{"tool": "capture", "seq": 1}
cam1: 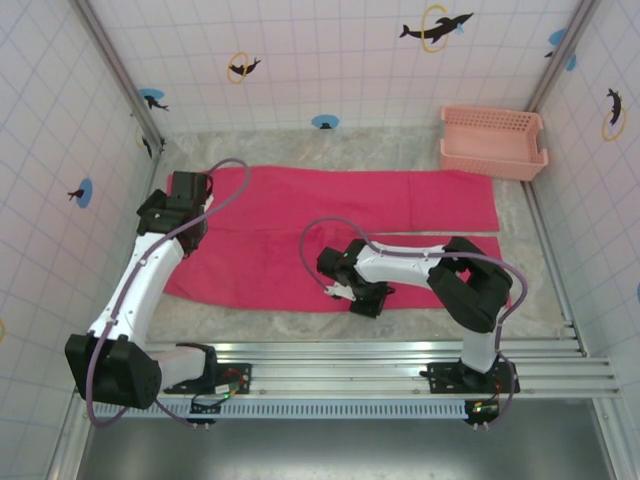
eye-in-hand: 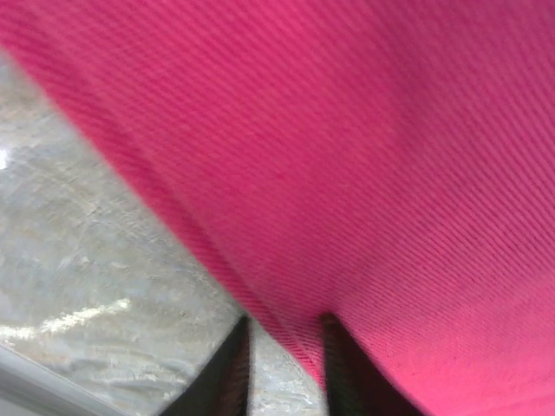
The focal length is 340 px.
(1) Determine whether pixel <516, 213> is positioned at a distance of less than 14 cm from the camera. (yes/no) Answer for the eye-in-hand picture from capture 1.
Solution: yes
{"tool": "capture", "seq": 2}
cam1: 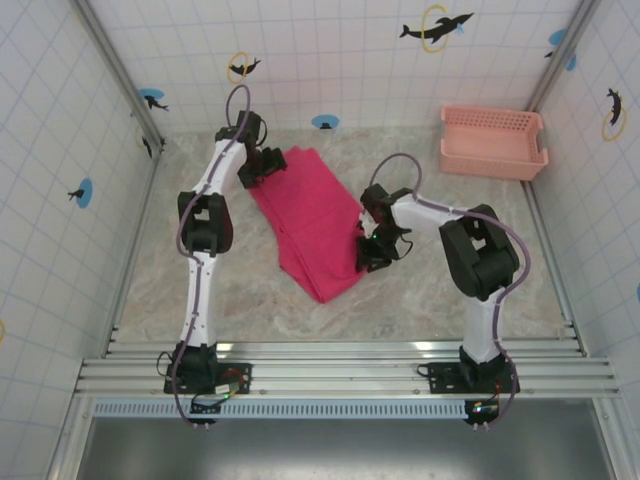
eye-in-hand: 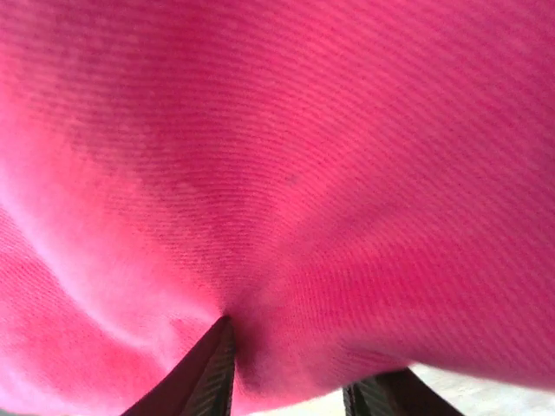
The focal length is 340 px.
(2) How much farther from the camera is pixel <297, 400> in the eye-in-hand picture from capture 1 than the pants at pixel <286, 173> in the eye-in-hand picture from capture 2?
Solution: 5.5 cm
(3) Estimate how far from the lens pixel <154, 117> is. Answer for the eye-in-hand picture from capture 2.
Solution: 6.9 cm
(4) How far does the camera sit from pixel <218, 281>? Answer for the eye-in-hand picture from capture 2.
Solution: 9.2 cm
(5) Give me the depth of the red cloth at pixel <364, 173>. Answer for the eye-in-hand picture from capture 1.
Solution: 6.5 cm
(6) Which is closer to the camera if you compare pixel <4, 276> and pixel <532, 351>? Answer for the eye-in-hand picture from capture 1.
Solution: pixel <4, 276>
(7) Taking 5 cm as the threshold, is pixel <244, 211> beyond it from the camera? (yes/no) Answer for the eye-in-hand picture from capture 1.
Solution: yes
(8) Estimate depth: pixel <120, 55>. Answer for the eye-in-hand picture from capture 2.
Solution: 6.2 cm
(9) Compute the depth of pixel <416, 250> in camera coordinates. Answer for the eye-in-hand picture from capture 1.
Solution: 7.9 cm
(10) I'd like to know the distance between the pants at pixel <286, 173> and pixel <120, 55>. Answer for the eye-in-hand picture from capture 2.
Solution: 3.9 cm
